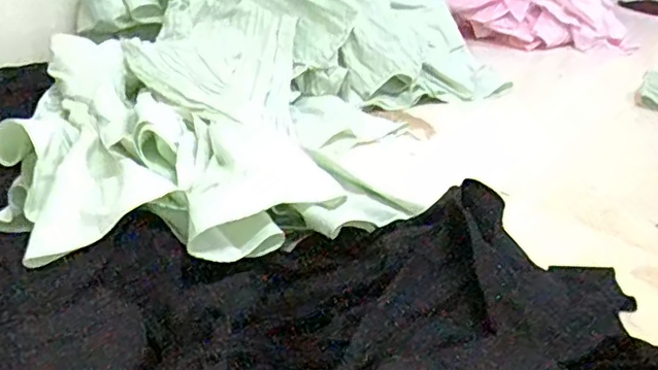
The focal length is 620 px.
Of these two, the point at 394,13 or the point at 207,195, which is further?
the point at 394,13

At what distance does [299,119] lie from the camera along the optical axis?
97.3 centimetres

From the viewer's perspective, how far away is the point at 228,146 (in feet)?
2.347

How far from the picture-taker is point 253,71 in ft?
3.194

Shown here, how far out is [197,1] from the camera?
107.3 cm

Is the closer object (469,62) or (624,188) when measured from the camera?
(624,188)

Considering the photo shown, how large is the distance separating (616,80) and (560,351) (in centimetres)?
83.7

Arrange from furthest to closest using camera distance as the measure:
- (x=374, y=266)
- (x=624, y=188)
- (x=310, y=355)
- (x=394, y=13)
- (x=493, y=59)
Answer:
1. (x=493, y=59)
2. (x=394, y=13)
3. (x=624, y=188)
4. (x=374, y=266)
5. (x=310, y=355)

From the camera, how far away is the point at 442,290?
556 mm

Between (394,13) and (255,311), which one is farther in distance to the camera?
(394,13)

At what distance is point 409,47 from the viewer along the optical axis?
1.129 meters

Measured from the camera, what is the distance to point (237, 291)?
0.558 m

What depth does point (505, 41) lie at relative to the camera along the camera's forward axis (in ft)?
4.749

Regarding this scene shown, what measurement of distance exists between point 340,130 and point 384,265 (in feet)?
1.347

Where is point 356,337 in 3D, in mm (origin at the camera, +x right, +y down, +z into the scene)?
(22, 125, 512)

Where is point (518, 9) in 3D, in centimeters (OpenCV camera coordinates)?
(44.4, -41.1, 145.3)

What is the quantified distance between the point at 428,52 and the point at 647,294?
0.654 meters

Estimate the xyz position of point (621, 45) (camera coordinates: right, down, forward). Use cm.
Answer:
(66.0, -31.4, 139.4)

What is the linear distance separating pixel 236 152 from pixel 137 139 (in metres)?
0.113

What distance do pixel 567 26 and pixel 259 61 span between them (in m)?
0.789

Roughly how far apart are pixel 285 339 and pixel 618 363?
0.278 m

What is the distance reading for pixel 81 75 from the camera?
34.91 inches

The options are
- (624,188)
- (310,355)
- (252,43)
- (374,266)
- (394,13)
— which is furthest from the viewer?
(394,13)
